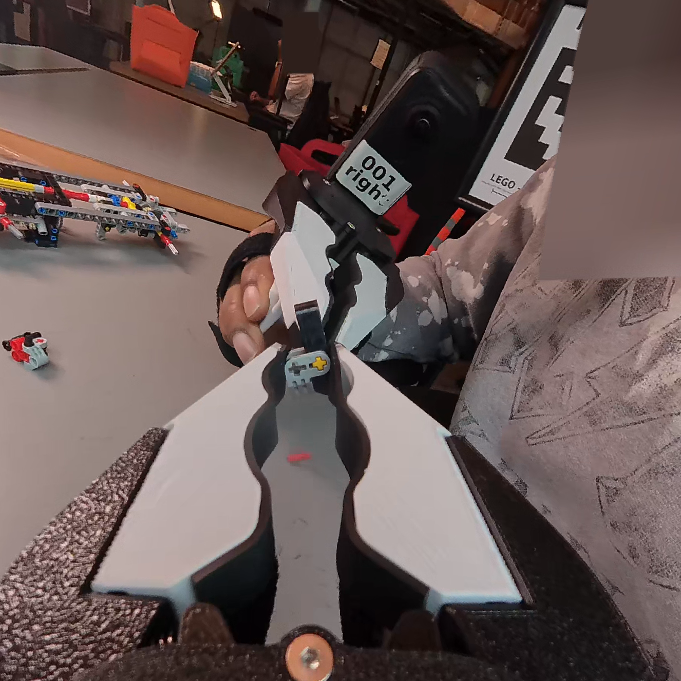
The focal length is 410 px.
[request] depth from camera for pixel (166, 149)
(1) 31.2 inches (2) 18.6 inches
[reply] 1
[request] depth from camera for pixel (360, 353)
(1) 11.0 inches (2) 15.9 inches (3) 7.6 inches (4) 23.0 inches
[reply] 2
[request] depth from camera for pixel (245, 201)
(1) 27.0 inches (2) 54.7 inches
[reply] 1
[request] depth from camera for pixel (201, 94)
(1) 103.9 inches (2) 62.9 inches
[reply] 1
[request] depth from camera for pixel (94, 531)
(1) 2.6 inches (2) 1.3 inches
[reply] 1
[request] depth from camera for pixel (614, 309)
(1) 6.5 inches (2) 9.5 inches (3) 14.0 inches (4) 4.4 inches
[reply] 2
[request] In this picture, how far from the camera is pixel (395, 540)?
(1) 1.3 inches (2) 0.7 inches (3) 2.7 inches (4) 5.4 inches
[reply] 3
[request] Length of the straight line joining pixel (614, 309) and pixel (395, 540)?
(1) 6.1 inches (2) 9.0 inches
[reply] 2
